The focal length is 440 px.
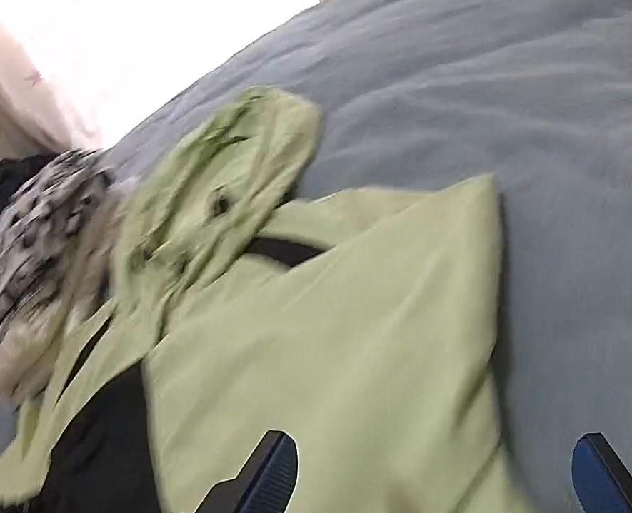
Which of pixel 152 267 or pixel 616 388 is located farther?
pixel 152 267

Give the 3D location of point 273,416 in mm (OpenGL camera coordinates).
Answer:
(-27, -89, -241)

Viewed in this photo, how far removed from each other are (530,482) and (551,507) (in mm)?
14

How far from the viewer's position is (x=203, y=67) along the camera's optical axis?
4.738ft

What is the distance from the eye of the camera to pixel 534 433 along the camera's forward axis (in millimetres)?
159

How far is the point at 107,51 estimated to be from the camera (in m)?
1.426

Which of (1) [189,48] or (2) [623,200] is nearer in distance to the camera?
(2) [623,200]

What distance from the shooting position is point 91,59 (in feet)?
4.744

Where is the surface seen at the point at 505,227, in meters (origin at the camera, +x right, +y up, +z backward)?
(0.108, 0.019, -0.241)

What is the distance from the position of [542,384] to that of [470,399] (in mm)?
34

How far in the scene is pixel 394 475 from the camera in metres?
0.177

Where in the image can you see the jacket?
(344,352)

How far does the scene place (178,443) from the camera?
0.273 meters

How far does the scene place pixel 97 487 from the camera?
30.1 centimetres

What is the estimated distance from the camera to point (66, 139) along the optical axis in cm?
168.7

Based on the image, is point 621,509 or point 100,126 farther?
point 100,126

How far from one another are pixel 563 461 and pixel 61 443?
0.445 metres

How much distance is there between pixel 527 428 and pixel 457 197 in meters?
0.150
